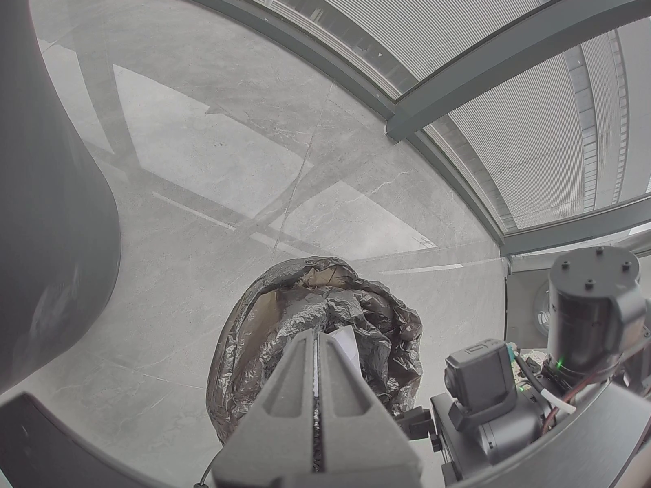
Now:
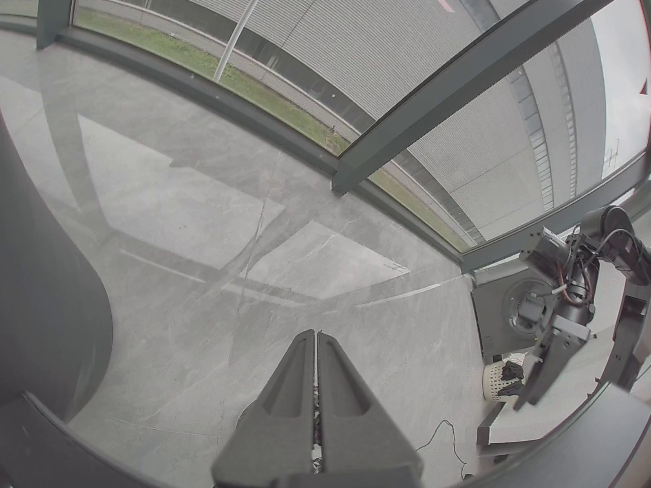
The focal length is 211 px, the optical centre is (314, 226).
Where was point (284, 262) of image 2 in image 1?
[332, 201]
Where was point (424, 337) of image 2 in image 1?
[460, 313]
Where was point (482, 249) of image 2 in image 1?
[522, 235]
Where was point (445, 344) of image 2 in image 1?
[476, 326]
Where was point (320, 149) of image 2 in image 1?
[376, 89]
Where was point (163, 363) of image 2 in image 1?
[177, 301]
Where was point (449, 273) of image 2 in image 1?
[490, 252]
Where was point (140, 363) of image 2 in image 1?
[150, 299]
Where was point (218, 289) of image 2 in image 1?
[253, 219]
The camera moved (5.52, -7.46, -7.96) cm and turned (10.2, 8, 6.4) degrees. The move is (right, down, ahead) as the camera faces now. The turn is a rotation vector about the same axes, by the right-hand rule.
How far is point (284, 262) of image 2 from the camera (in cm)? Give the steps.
In image 1: (332, 201)
Lens distortion: small
With the camera's turn undone = (332, 201) rotated by (-10.2, -8, -6.4) degrees = (302, 238)
Shift in y = 238 - 262 = -24 px
Pixels from centre = 238 - 226 = 12 px
Depth = (focal length * move down - pixels from centre * move ahead) / shift = (211 * (-7.46) - 12 * (-7.96)) / (-24) = (-1574.06 - (-95.52)) / (-24) = -1478.54 / (-24) = 61.6 cm
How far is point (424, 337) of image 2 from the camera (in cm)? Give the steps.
In image 1: (460, 313)
Lens distortion: too large to triangulate
Estimated depth: about 86.6 cm
